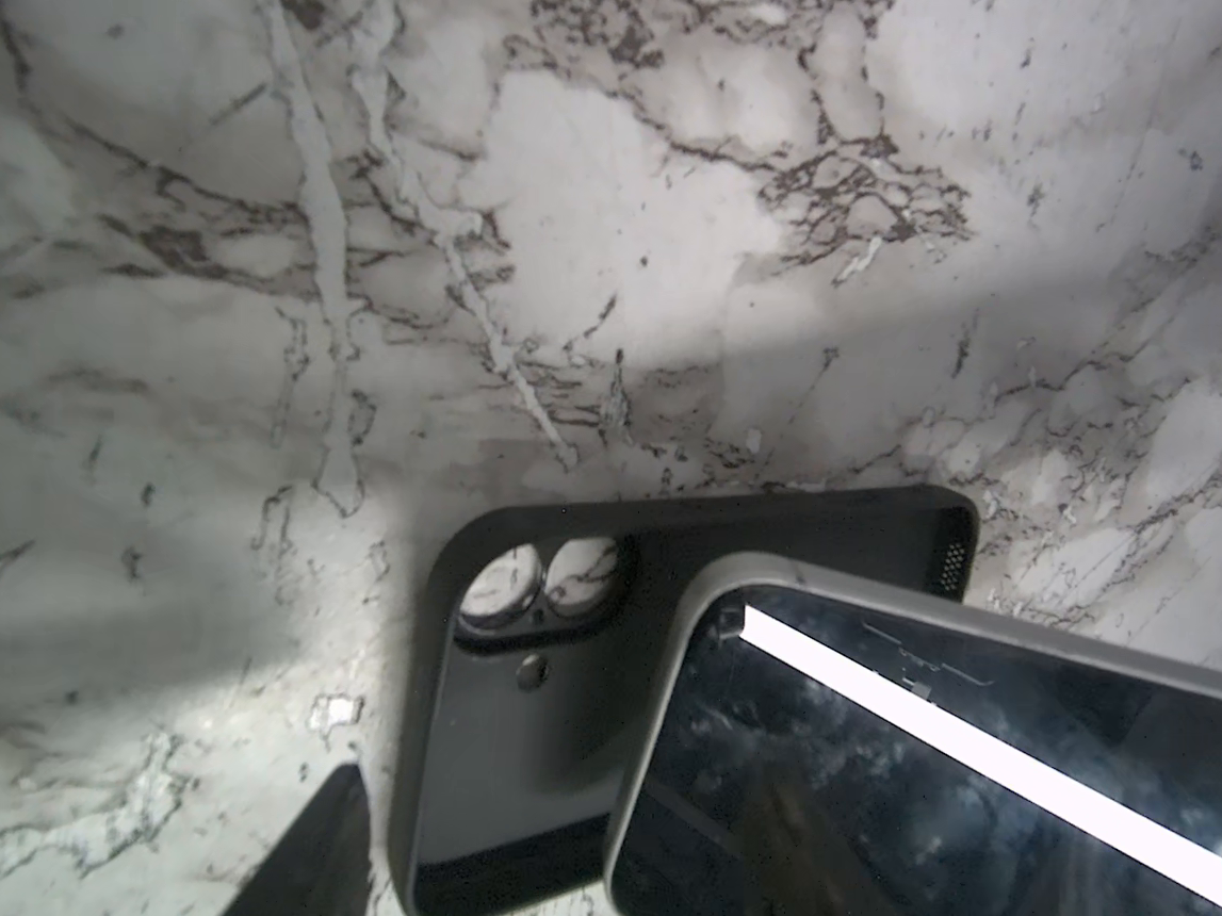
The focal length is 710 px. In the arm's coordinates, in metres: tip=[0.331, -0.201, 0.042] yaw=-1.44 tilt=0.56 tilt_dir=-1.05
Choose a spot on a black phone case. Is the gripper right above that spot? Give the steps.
Black phone case: pixel (518, 740)
Spot straight below the gripper: (444, 672)
Offset right in the image ~ 0.015 m
Offset up in the image ~ -0.021 m
Image right, in the arm's axes = (cos(yaw), sin(yaw)) = (cos(-1.44), sin(-1.44)) = (0.130, -0.991)
Image up, in the arm's axes = (-sin(yaw), cos(yaw)) = (0.991, 0.130)
Move = offset right * image right + offset up * image up = 0.015 * (0.130, -0.991) + (-0.021) * (0.991, 0.130) = (-0.019, -0.018) m
Goal = tip + move = (0.331, -0.201) + (-0.019, -0.018) = (0.312, -0.219) m
Distance to move = sqrt((-0.019)**2 + (-0.018)**2) = 0.026 m
Lined up (within 0.02 m)? 0.026 >= 0.02, so no
